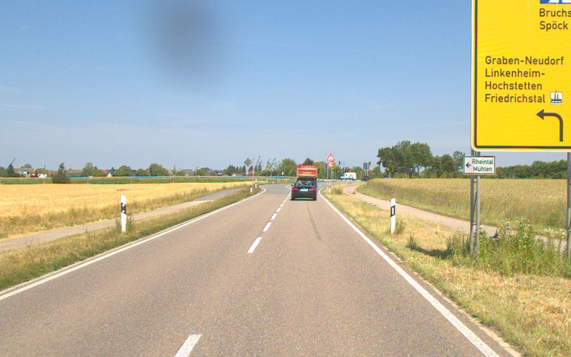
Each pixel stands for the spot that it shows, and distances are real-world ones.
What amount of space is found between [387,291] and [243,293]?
1988mm

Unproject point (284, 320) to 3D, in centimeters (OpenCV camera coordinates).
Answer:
(-2, 150, 800)

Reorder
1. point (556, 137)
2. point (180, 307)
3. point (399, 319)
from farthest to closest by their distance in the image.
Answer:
point (556, 137), point (180, 307), point (399, 319)

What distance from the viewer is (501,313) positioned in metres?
7.87

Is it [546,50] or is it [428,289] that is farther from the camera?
[546,50]

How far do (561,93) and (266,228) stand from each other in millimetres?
11437

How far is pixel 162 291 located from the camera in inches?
396

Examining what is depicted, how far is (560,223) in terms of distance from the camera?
26918mm

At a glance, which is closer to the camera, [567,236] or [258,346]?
[258,346]

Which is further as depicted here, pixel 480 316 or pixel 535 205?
pixel 535 205

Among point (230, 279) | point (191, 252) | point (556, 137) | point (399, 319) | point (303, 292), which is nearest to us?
point (399, 319)

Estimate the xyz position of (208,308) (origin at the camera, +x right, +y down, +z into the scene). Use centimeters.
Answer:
(-91, 146, 858)

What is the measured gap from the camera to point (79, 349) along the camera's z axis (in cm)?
671

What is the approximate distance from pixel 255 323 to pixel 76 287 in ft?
12.9

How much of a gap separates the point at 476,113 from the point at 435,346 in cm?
730

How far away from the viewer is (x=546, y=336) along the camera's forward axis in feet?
22.5

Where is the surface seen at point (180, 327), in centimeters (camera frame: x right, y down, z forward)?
(-109, 148, 759)

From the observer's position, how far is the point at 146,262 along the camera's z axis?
13571mm

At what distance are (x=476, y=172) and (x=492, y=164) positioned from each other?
0.32m

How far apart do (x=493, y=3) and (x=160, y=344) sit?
9137 millimetres

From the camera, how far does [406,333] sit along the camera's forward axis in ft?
23.6

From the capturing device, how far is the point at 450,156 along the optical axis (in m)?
13.2

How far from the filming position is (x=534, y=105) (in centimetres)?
1306
